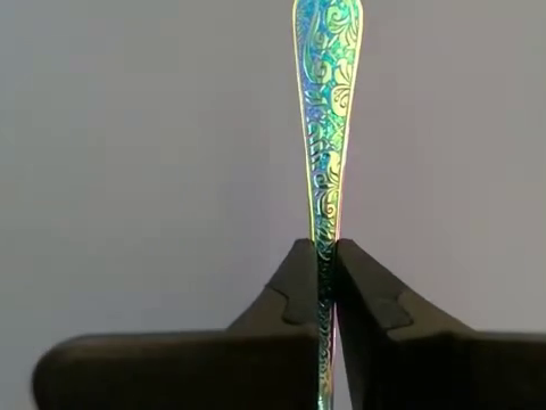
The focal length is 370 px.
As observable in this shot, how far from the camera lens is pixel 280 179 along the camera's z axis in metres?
0.176

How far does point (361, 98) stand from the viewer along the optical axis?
0.198m

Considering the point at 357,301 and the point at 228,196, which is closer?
the point at 357,301

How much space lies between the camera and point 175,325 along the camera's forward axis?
0.489 feet

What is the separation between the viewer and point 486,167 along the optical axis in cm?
20.8

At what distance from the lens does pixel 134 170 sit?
16.1 centimetres

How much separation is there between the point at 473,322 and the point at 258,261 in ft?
0.373

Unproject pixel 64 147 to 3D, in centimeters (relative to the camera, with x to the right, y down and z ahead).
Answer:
(-8.6, -2.4, 15.6)

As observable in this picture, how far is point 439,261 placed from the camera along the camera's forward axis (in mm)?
185

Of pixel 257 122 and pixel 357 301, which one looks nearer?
pixel 357 301

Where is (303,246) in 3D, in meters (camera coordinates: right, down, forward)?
(0.008, 0.011, 0.101)

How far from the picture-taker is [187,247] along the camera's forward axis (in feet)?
0.517

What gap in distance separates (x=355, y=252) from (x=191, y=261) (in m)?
0.083

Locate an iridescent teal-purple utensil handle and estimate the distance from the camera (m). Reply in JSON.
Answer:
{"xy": [325, 126], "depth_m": 0.097}

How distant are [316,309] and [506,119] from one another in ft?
0.715

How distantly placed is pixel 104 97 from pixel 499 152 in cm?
21.5

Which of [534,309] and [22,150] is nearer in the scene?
[22,150]

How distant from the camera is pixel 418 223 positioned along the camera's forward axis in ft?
0.616
